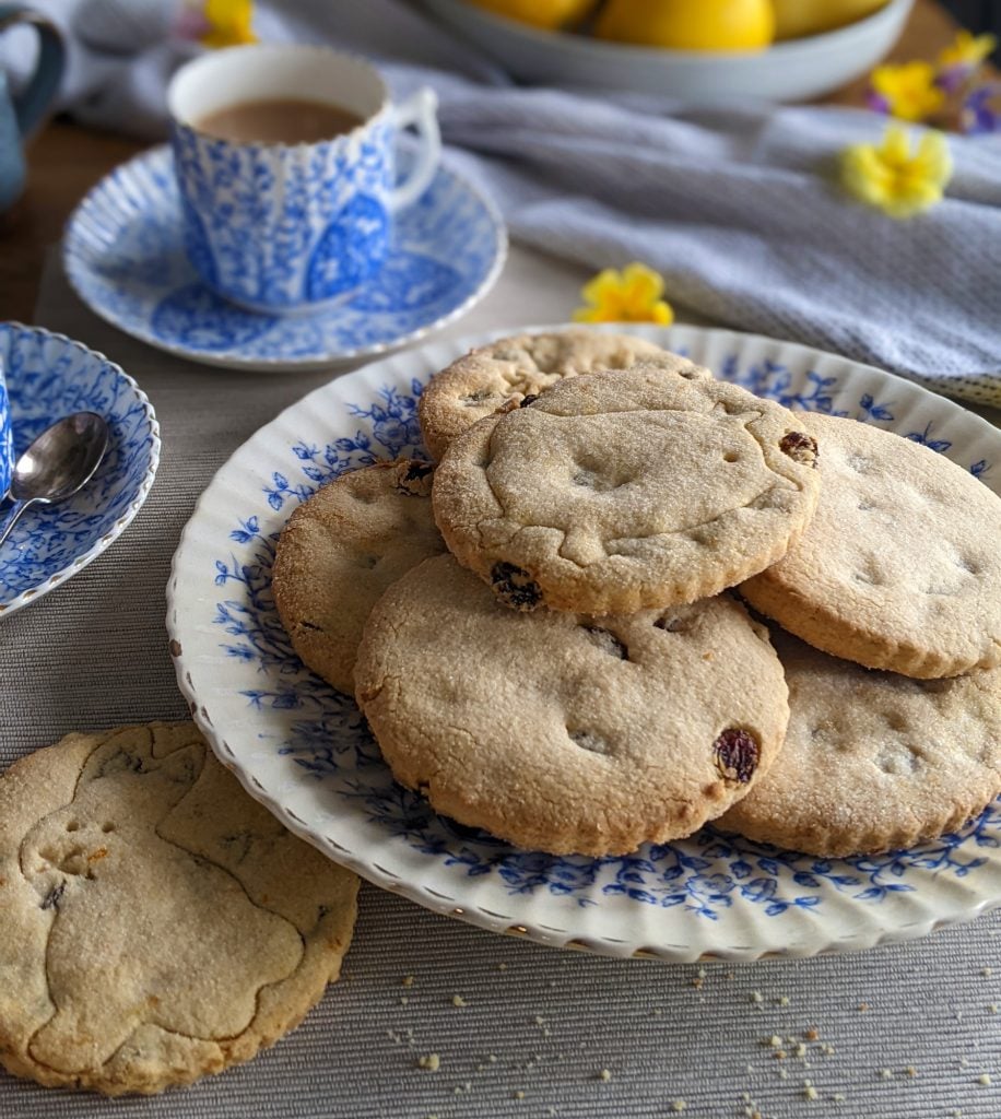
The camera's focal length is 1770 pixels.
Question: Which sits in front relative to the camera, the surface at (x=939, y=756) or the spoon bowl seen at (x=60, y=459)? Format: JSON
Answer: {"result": "surface at (x=939, y=756)"}

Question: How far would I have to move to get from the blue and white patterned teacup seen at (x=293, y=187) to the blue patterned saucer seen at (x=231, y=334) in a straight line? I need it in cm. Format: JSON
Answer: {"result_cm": 5.3}

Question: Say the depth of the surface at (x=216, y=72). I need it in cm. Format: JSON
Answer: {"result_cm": 56.7}

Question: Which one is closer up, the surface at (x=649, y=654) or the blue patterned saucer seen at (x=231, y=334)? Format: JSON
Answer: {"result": "surface at (x=649, y=654)"}

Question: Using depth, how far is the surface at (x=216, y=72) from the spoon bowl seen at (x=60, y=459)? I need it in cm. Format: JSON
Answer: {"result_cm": 15.7}

